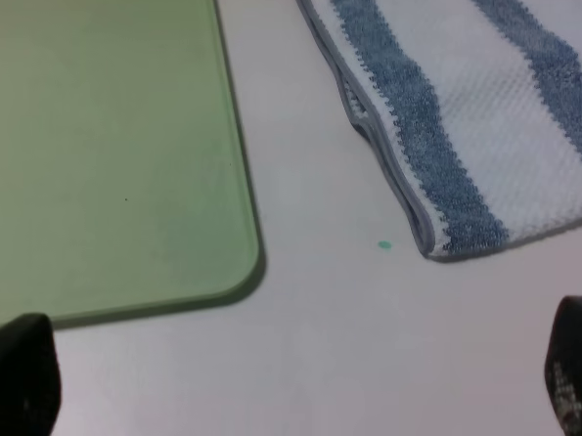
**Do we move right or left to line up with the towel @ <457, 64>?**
right

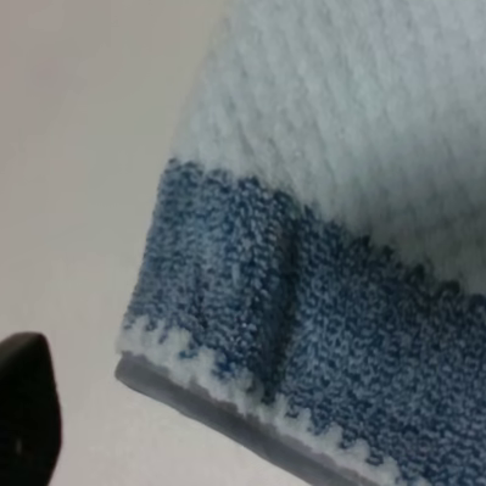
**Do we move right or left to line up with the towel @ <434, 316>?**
right

